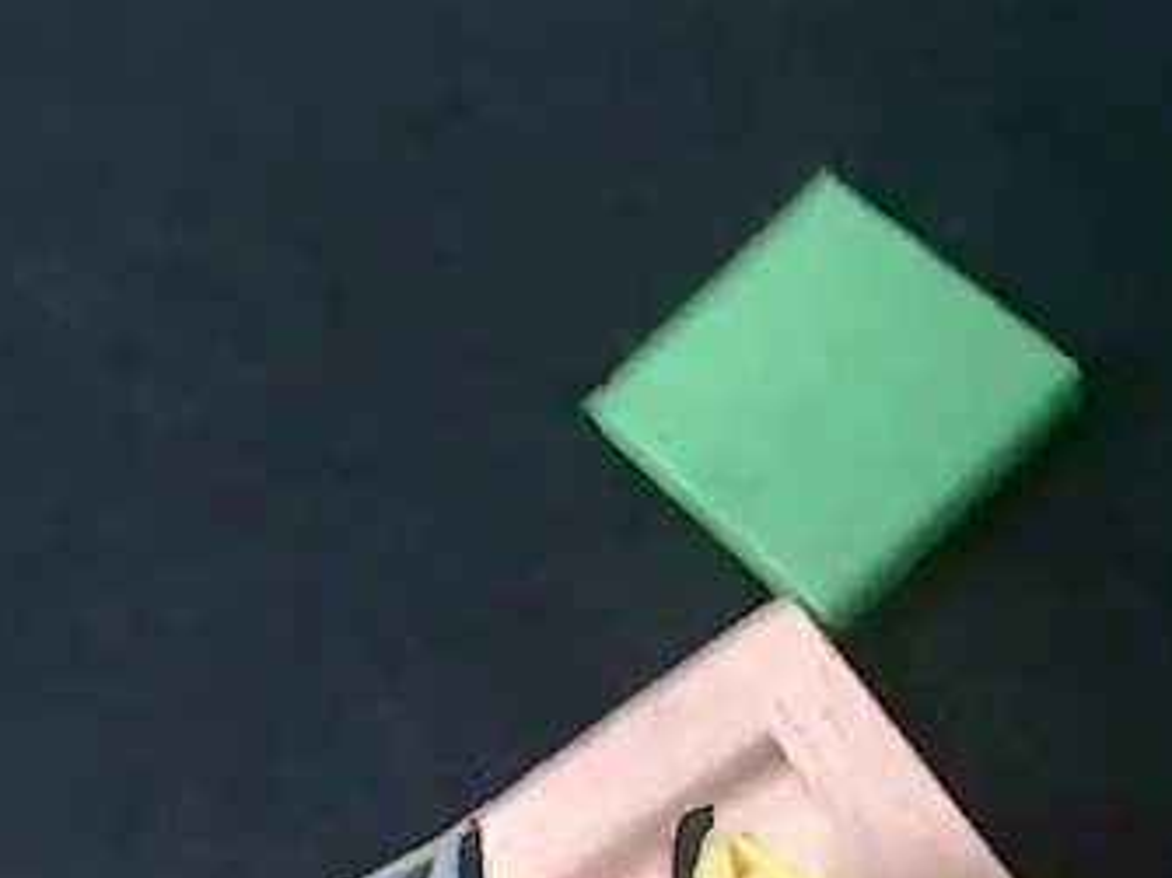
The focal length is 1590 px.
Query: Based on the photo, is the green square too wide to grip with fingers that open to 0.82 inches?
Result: Yes
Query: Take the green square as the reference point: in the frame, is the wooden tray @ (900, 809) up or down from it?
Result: Down
